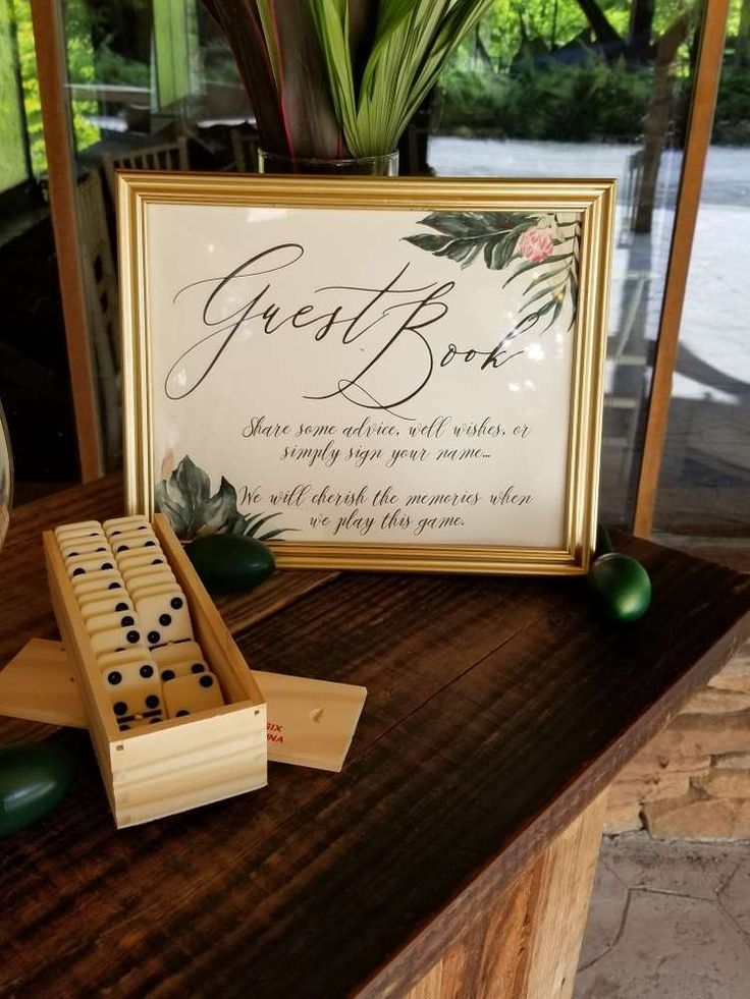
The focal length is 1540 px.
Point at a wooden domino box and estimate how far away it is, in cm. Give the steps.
Pixel: (169, 742)
Edge pixels: (50, 532), (206, 803)
Size in the image = √((206 - 50)² + (803 - 532)²) = 313 px
Real size ≈ 14.9 cm
Depth = focal length × real size / size in the image = 1540 × 14.9 / 313 = 73.3 cm
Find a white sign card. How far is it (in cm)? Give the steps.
Pixel: (369, 370)
Edge pixels: (128, 333), (597, 402)
Size in the image = √((597 - 128)² + (402 - 333)²) = 474 px
Real size ≈ 27.3 cm
Depth = focal length × real size / size in the image = 1540 × 27.3 / 474 = 88.7 cm
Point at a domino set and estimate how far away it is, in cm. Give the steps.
Pixel: (154, 669)
Edge pixels: (96, 522), (206, 803)
Size in the image = √((206 - 96)² + (803 - 522)²) = 302 px
Real size ≈ 14.9 cm
Depth = focal length × real size / size in the image = 1540 × 14.9 / 302 = 76.0 cm
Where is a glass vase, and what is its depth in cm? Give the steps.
Pixel: (329, 165)
Edge pixels: (258, 163), (397, 167)
Size in the image = √((397 - 258)² + (167 - 163)²) = 139 px
Real size ≈ 8.2 cm
Depth = focal length × real size / size in the image = 1540 × 8.2 / 139 = 90.8 cm
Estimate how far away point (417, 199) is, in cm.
86.1
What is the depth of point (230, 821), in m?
0.741
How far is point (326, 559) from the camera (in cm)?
91.6
